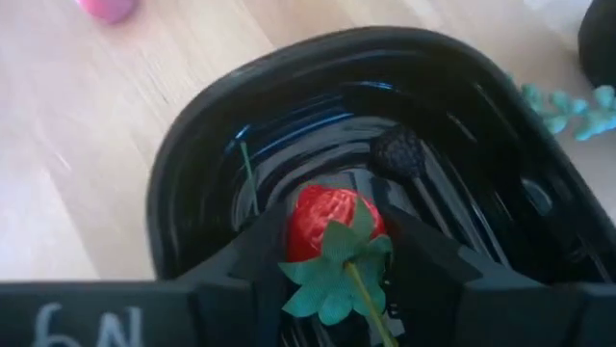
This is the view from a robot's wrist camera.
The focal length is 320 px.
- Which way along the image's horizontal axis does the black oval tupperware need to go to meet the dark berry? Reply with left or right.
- Right.
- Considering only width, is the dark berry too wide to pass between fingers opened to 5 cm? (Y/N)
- N.
